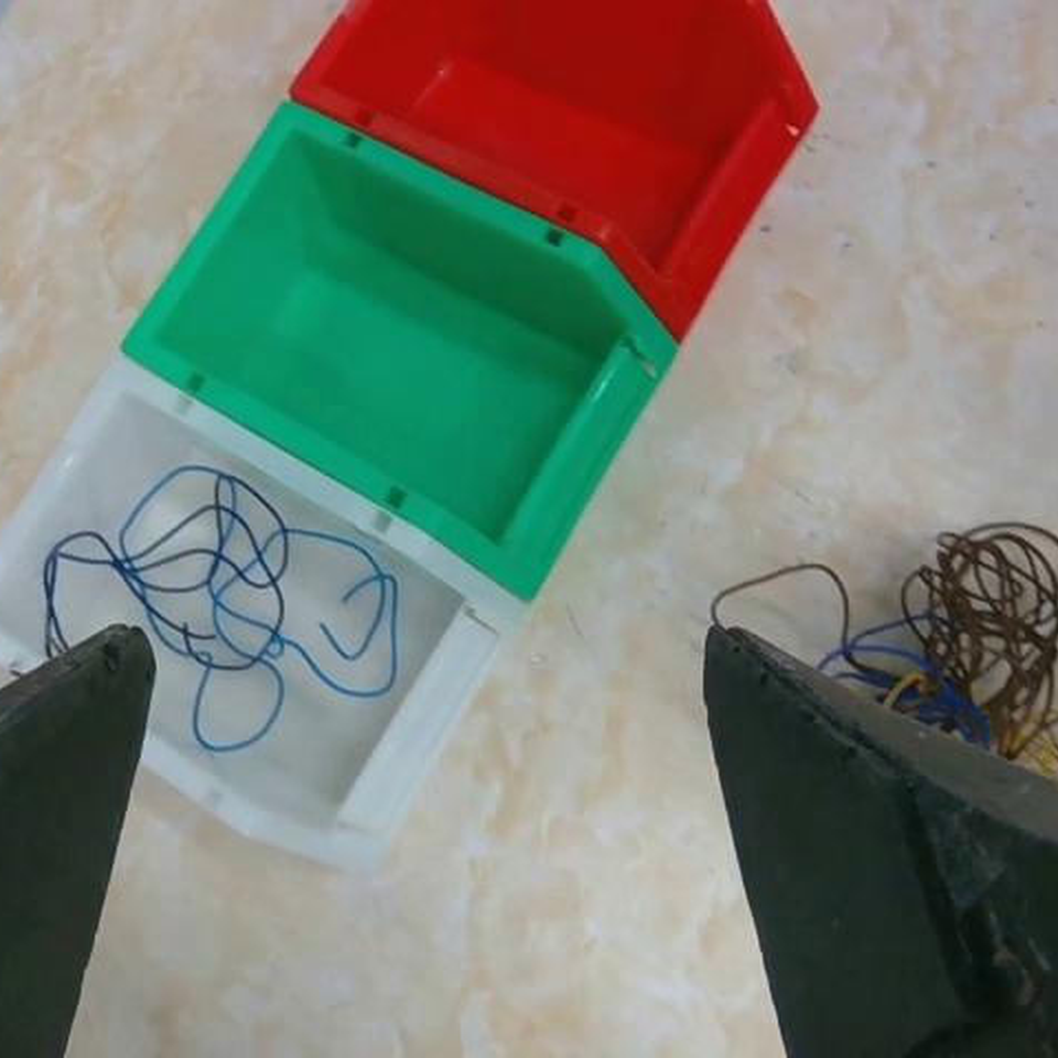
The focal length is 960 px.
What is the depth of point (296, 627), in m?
0.41
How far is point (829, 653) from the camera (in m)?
0.38
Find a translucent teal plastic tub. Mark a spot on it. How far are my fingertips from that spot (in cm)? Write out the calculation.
Where the fingertips would meet: at (423, 653), depth: about 14.9 cm
Translucent teal plastic tub: at (397, 325), depth: about 43.1 cm
Ahead = object depth - fingertip depth = 43.1 - 14.9 = 28.2 cm
Right of the fingertips: about -1.2 cm
Down from the fingertips: about -11.2 cm
Distance = sqrt(ahead^2 + right^2 + down^2) = sqrt(28.2^2 + (-1.2)^2 + (-11.2)^2) = 30.4 cm
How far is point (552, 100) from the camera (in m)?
0.44
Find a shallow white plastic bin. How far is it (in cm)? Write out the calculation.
Pixel: (320, 783)
Edge pixels: (27, 499), (441, 748)
Size in the image = sqrt((441 - 27)^2 + (748 - 499)^2) = 483 px
Physical size: about 18.2 cm
Distance = focal length * physical size / size in the image = 960 * 18.2 / 483 = 36.2 cm
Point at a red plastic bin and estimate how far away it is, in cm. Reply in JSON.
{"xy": [618, 111], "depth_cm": 43.5}
